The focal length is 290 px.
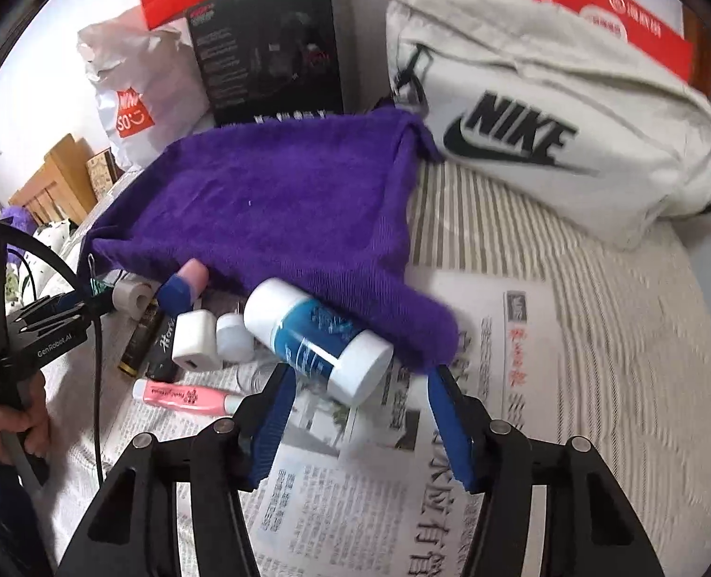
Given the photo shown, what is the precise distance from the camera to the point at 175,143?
31.7 cm

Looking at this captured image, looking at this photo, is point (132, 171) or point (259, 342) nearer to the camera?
point (259, 342)

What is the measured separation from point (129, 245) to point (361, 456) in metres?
0.234

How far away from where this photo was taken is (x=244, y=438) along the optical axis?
0.230 feet

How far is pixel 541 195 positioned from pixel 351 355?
219 mm

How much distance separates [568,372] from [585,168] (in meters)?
0.155

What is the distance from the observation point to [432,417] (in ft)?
0.429

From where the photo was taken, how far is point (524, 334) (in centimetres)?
14.4

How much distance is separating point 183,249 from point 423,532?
21.5 centimetres

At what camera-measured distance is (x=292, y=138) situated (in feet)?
0.960

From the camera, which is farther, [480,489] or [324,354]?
[324,354]

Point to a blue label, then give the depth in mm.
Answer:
[318,338], 121 mm

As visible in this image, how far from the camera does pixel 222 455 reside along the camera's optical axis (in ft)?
0.202

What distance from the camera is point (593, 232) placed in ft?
0.625

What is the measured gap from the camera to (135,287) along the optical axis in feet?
0.569

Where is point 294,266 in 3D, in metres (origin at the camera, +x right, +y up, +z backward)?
(-0.032, 0.012, -0.151)

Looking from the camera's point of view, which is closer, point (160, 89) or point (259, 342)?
point (259, 342)

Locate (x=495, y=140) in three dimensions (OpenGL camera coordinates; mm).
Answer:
(117, 126, -201)
